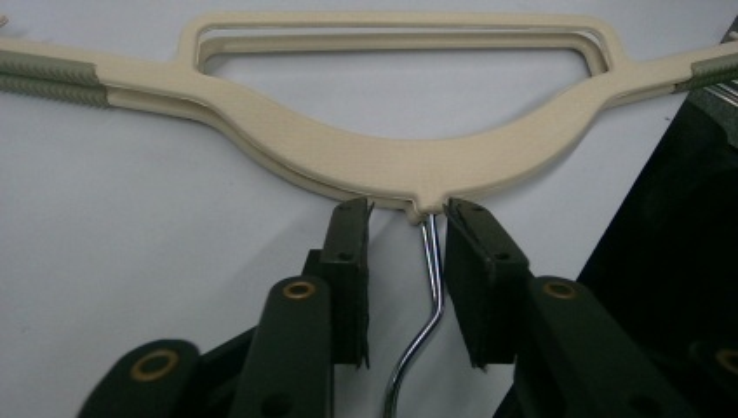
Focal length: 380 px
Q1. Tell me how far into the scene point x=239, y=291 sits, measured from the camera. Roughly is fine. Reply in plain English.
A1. The camera is separated from point x=239, y=291 by 4 in.

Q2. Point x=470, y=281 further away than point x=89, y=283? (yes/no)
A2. No.

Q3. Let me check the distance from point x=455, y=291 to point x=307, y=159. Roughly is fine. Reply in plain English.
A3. The real-world distance between point x=455, y=291 and point x=307, y=159 is approximately 2 in.

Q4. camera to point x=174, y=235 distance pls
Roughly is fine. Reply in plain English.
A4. The z-distance from the camera to point x=174, y=235 is 4 in.

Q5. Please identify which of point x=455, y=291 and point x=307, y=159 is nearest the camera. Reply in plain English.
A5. Comparing point x=455, y=291 and point x=307, y=159, the smaller distance from the camera belongs to point x=455, y=291.

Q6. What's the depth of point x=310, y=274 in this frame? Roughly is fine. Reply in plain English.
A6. As far as I can tell, point x=310, y=274 is 3 in from the camera.

